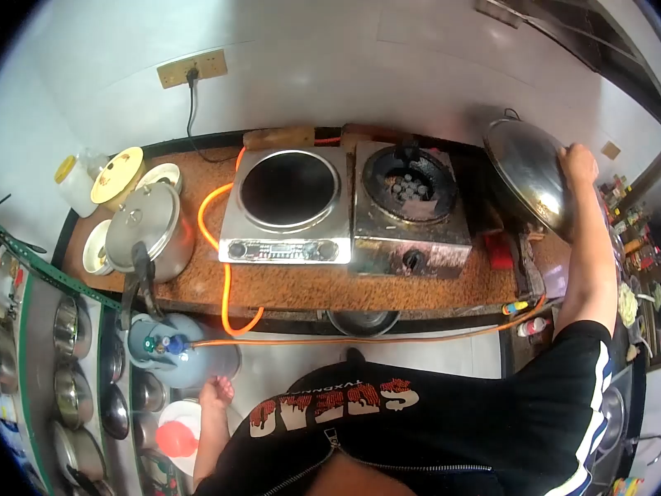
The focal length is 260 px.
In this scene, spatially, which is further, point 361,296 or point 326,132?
point 326,132

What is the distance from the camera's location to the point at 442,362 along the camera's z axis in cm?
125.6

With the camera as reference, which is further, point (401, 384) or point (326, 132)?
point (326, 132)

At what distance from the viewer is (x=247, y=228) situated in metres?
0.618

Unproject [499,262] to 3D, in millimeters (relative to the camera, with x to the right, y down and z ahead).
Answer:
(536, 45, 685)

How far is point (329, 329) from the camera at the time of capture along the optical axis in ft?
4.169

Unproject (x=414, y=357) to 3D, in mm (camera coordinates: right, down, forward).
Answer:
(463, 611, 1275)

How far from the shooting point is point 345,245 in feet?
2.009

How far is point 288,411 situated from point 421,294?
0.484 m

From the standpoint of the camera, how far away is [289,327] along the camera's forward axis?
1.283 metres

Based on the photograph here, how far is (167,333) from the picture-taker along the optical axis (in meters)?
0.787

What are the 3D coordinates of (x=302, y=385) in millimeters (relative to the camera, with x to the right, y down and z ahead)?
(-63, 290, 484)

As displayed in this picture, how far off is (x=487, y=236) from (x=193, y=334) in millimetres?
1095

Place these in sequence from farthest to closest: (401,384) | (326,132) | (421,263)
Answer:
(326,132)
(421,263)
(401,384)

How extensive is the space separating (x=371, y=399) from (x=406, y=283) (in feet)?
1.402

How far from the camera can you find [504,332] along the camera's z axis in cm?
126.2

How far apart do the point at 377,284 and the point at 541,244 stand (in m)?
0.679

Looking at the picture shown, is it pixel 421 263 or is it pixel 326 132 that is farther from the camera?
pixel 326 132

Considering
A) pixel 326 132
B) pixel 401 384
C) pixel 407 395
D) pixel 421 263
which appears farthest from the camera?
pixel 326 132

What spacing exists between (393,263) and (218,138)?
2.502 feet

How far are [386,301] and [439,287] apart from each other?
0.160 metres

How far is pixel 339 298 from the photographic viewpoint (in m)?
0.633

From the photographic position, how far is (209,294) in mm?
625
